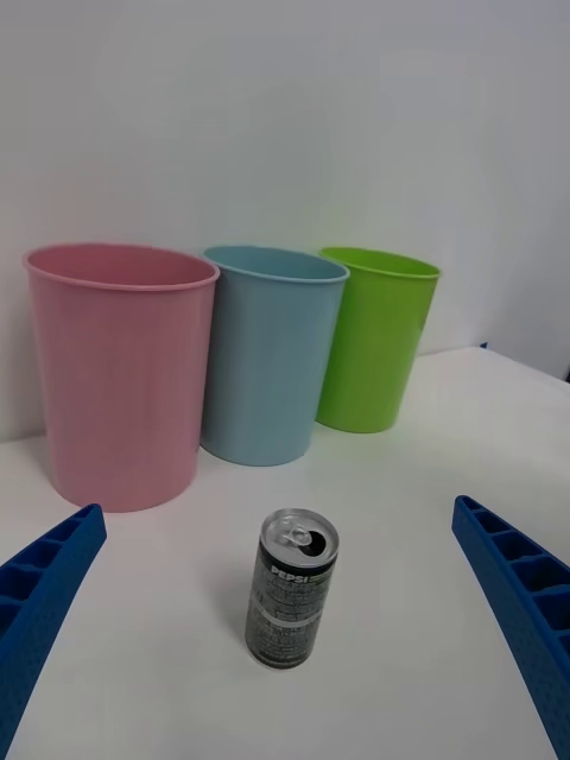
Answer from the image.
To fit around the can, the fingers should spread 2.0 in.
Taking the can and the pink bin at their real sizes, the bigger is the pink bin.
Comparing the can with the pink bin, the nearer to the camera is the can.
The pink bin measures 5.6 in across.
